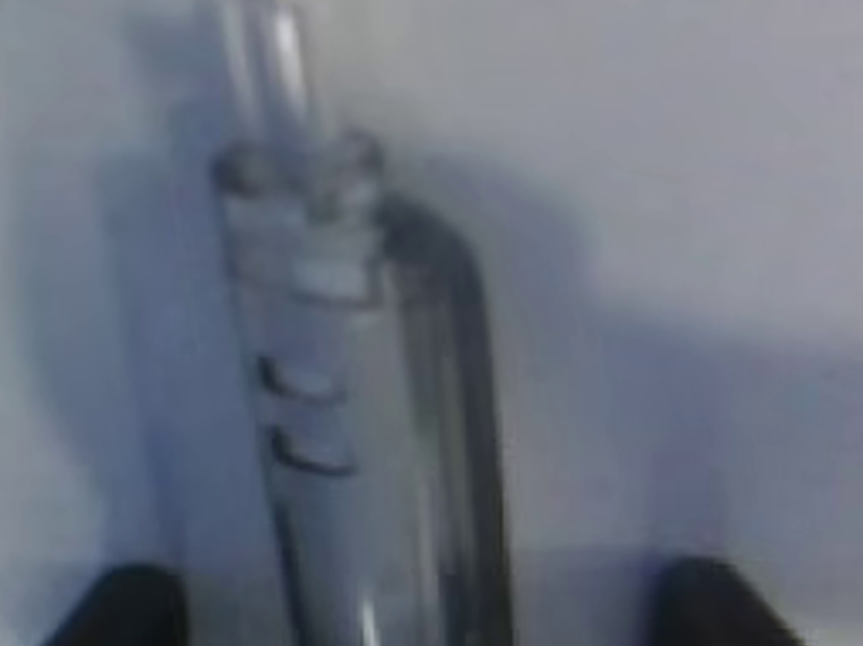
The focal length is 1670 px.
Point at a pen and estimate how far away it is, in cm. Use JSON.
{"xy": [358, 287], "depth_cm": 9.9}
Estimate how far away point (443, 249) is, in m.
0.103
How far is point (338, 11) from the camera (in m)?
0.100
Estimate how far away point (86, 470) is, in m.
0.112
